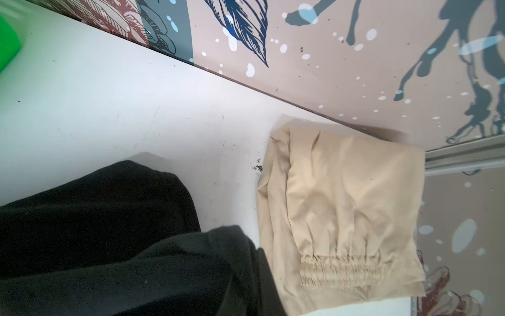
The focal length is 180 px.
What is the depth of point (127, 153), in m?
0.284
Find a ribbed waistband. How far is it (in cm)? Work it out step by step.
Location: (323, 271)
Edges: (299, 271), (386, 272)
Span in pixels = sqrt((386 - 299)^2 + (272 - 271)^2) = 87 px
Physical span: about 13.9 cm
Depth = focal length * physical span / span in pixels = 180 * 13.9 / 87 = 28.8 cm
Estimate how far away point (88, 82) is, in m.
0.295
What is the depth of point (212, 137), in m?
0.318
